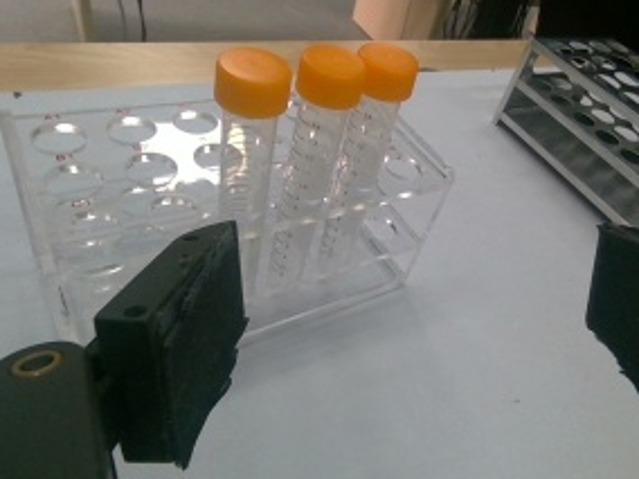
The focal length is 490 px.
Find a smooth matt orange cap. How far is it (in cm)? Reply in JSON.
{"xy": [392, 64], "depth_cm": 15.7}
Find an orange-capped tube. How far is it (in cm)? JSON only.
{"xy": [253, 70], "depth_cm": 13.2}
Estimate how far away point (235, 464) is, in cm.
17.7
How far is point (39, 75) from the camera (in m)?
0.340
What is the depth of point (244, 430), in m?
0.186
